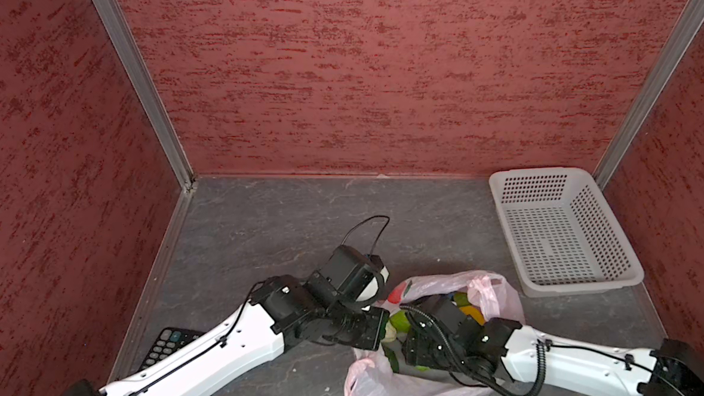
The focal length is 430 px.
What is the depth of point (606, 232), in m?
1.028
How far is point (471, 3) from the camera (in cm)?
88.8
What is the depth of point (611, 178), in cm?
124.0
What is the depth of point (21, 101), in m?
0.687
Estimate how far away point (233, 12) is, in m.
0.906
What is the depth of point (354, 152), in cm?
120.3
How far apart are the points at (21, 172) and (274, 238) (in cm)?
53.1
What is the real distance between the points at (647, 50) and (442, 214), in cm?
60.3
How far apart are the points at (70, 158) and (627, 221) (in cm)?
129.0
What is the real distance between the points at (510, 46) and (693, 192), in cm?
50.3
